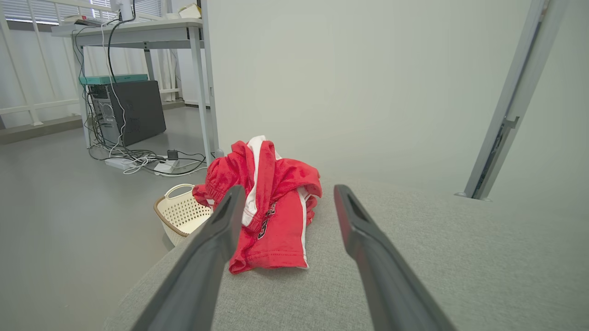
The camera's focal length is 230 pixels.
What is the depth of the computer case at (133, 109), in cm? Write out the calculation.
Actual size ≈ 51.4 cm
Edges: (95, 117), (161, 105)
Apparent size = √((161 − 95)² + (117 − 105)²) = 67 px
Distance from the camera = focal length × actual size ÷ apparent size = 230 × 51.4 ÷ 67 = 176.4 cm
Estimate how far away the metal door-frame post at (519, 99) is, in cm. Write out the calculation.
Actual size ≈ 7.7 cm
Edges: (501, 93), (529, 103)
Apparent size = √((529 − 501)² + (103 − 93)²) = 30 px
Distance from the camera = focal length × actual size ÷ apparent size = 230 × 7.7 ÷ 30 = 59.0 cm
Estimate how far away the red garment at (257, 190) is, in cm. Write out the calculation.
Actual size ≈ 16.4 cm
Edges: (253, 138), (263, 267)
Apparent size = √((263 − 253)² + (267 − 138)²) = 129 px
Distance from the camera = focal length × actual size ÷ apparent size = 230 × 16.4 ÷ 129 = 29.2 cm
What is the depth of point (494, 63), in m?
0.587
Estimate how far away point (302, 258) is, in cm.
26.1
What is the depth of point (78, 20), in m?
1.190
